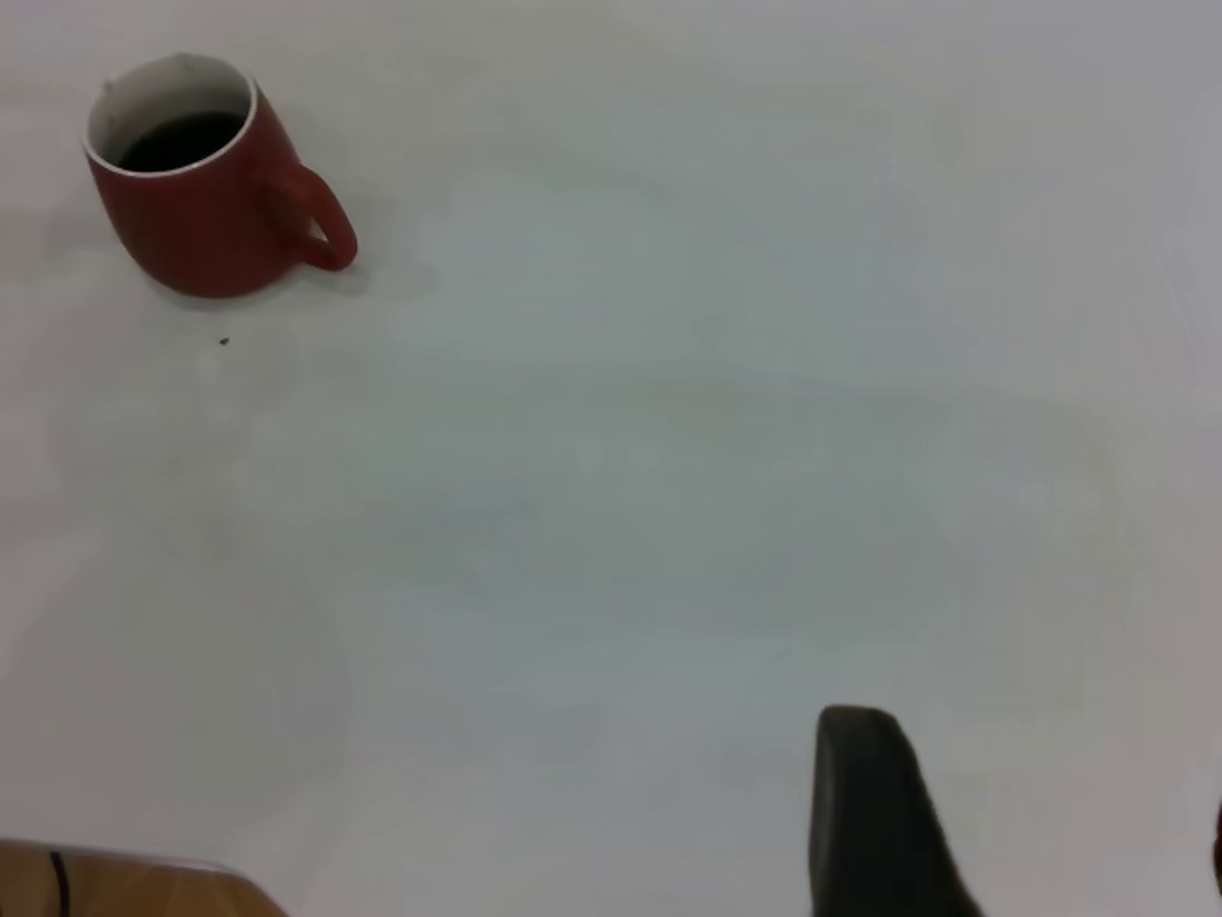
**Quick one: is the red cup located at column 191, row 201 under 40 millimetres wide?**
Nope.

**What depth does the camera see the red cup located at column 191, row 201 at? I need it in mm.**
466

